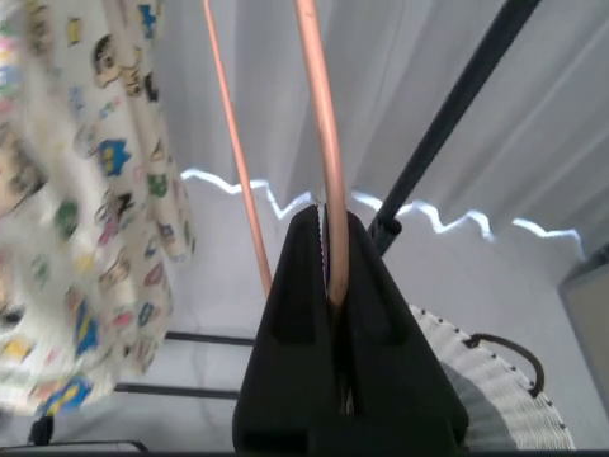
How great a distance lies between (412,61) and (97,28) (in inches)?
31.03

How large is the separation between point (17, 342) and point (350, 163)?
1034 mm

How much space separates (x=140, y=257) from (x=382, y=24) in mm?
712

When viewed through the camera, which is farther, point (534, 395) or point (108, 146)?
point (534, 395)

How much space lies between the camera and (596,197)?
4.624 ft

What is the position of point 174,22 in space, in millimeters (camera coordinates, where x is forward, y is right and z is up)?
(908, -295, 467)

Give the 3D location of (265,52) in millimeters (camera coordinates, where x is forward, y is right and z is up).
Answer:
(944, -91, 408)

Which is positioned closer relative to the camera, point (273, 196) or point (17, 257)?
point (17, 257)

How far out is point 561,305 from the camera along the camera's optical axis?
1.396 metres

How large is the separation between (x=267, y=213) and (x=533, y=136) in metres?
0.819

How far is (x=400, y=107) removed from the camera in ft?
3.508

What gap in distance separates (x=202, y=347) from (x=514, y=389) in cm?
73.5

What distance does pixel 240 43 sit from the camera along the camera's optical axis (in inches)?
36.08

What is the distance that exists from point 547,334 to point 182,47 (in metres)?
1.367

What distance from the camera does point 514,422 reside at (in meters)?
0.792

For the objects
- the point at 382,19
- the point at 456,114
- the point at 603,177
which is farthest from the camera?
the point at 603,177

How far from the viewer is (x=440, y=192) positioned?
1407mm

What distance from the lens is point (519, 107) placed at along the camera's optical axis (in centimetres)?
109.4

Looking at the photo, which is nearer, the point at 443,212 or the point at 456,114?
the point at 456,114

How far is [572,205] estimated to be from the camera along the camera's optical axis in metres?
1.440

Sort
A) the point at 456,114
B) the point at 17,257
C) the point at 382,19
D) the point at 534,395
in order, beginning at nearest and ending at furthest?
the point at 17,257, the point at 456,114, the point at 534,395, the point at 382,19

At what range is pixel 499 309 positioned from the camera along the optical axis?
1341 mm

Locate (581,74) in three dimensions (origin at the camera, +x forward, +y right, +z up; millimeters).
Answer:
(1011, 673, 375)
